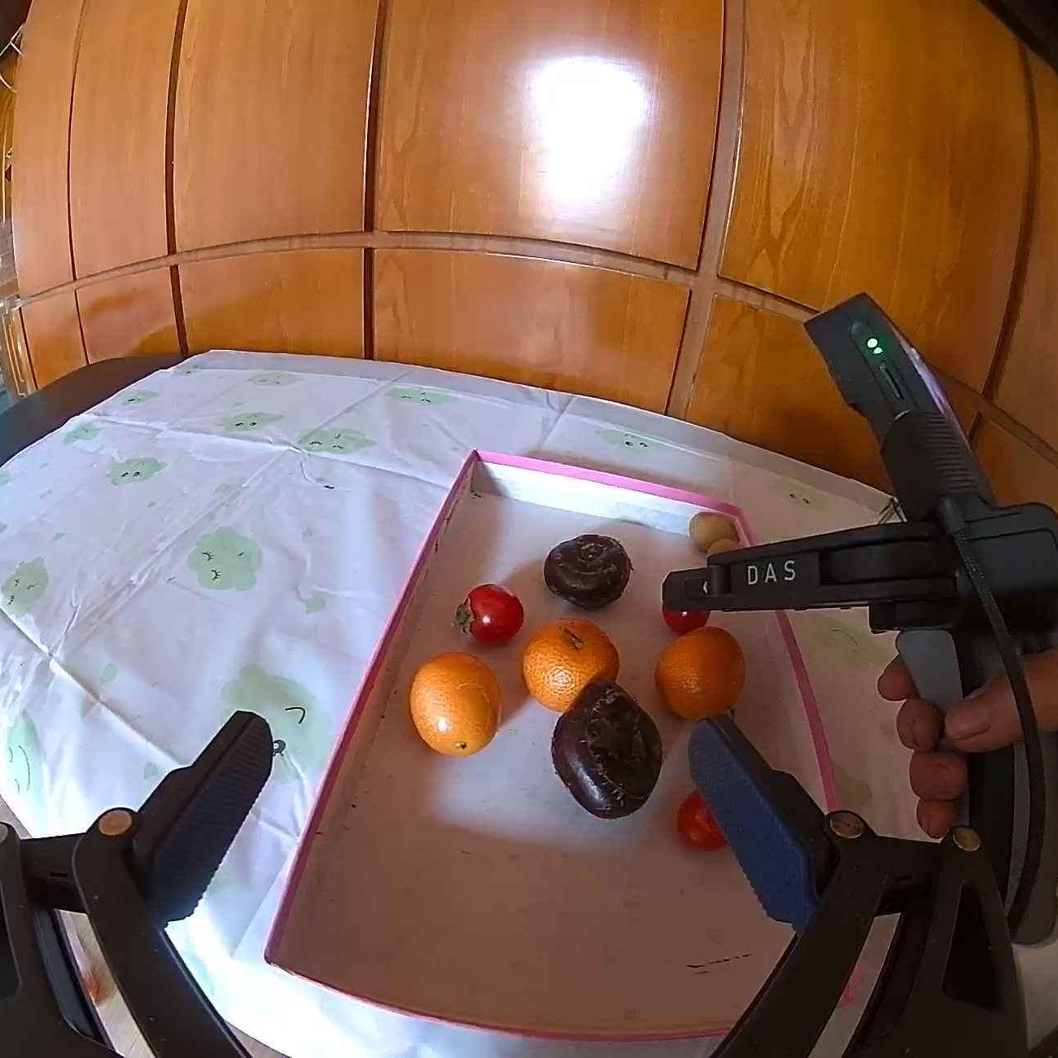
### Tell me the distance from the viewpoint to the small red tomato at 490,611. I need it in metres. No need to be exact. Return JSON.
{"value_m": 0.22}

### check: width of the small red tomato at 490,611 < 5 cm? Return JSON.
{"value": true}

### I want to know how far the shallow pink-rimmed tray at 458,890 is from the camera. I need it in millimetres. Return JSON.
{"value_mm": 143}

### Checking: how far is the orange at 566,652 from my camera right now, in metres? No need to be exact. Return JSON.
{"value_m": 0.19}

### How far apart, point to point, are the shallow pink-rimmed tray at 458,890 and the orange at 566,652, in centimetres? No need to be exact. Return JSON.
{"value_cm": 10}

